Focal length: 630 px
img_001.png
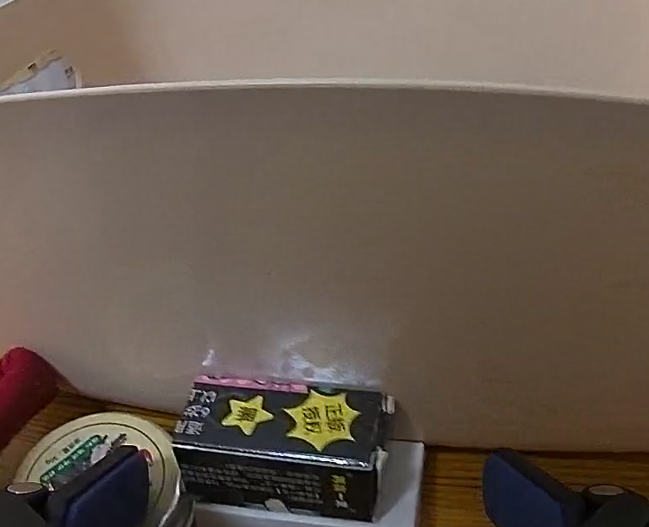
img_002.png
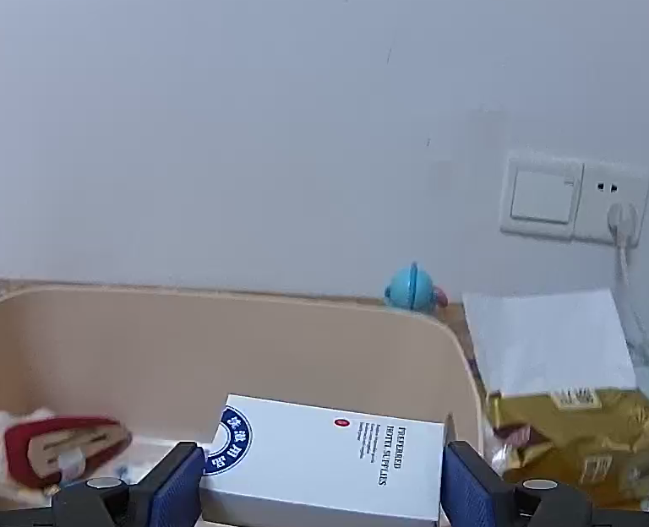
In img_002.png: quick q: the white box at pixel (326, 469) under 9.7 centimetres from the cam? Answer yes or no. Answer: no
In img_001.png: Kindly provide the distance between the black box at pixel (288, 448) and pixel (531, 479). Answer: approximately 5.5 centimetres
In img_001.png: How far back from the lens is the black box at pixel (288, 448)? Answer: approximately 13.7 centimetres
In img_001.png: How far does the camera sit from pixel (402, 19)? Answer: approximately 27.7 centimetres
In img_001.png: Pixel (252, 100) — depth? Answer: approximately 10.3 centimetres
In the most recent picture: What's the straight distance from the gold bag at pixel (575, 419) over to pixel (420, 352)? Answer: approximately 10.7 centimetres
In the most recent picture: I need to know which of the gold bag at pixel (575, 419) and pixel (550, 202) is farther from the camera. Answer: pixel (550, 202)
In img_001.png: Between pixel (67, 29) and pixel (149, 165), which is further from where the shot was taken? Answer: pixel (67, 29)
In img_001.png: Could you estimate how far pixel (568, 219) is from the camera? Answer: approximately 10.9 centimetres
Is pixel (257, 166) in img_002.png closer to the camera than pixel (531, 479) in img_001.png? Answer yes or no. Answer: no
